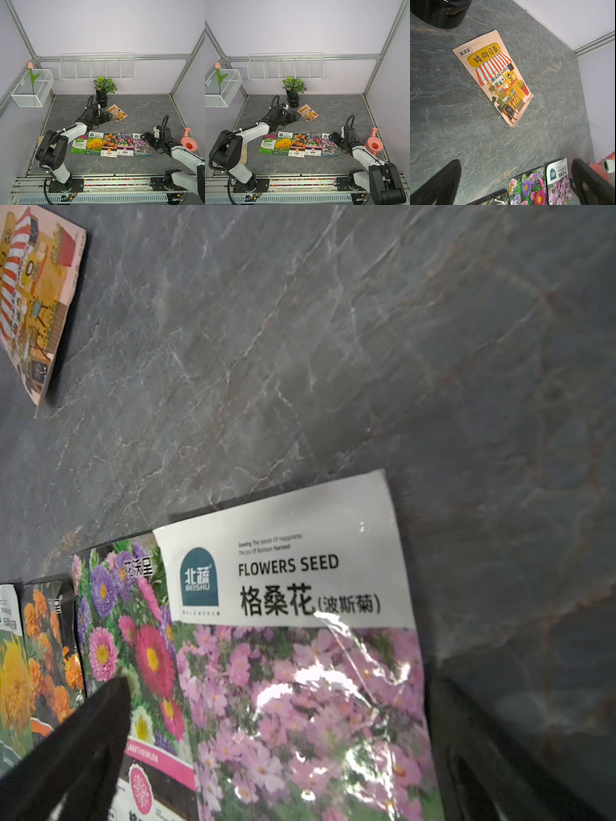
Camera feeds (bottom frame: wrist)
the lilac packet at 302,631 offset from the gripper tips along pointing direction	2.6 cm.
